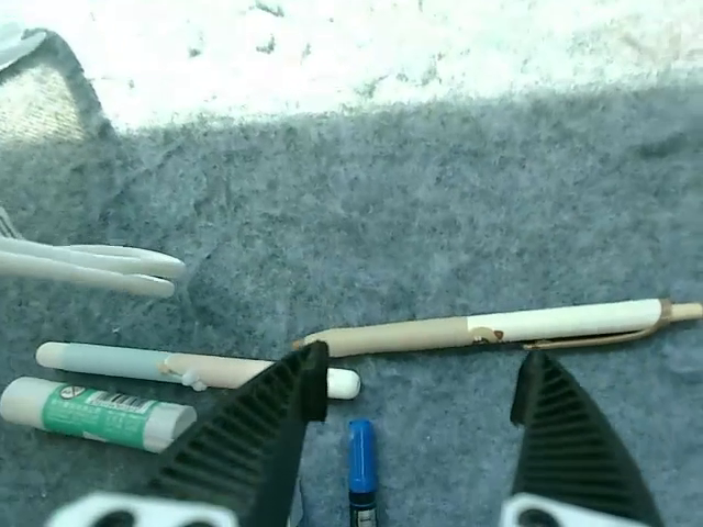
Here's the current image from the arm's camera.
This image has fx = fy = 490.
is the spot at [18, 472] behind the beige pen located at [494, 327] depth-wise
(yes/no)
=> yes
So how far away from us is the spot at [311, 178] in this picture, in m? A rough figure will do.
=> 0.20
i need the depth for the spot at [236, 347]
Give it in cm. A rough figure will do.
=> 20
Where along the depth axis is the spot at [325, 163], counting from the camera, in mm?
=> 198
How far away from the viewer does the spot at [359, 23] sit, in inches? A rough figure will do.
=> 8
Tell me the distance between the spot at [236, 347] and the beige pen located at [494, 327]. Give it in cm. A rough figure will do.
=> 10
